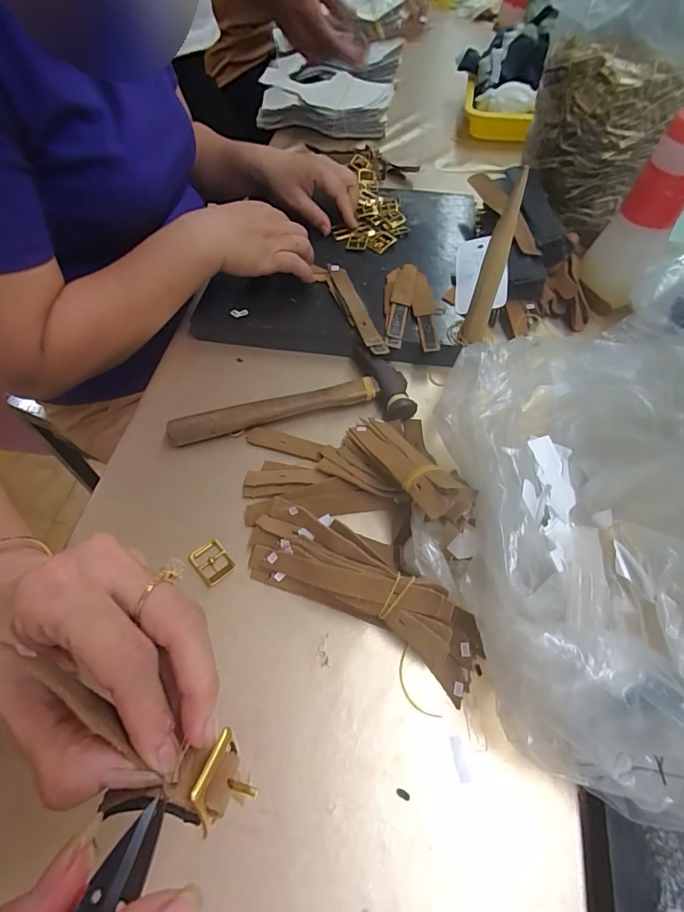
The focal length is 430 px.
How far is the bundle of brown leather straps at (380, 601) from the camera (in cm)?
29.3
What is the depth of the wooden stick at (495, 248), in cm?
37.0
